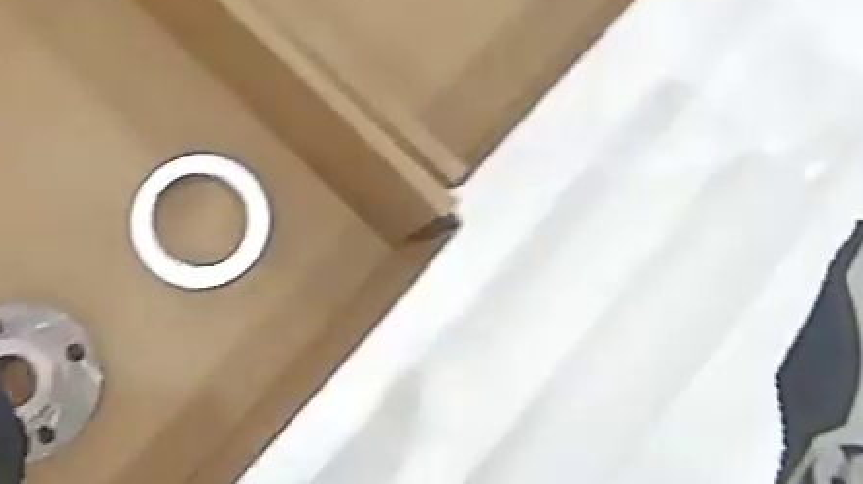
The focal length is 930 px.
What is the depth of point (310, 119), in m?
0.327
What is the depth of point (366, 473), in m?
0.348
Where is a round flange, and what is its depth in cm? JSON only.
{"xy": [39, 372], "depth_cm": 33.1}
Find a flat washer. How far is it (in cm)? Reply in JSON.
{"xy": [203, 216], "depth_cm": 35.4}
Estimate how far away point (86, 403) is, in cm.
33.3
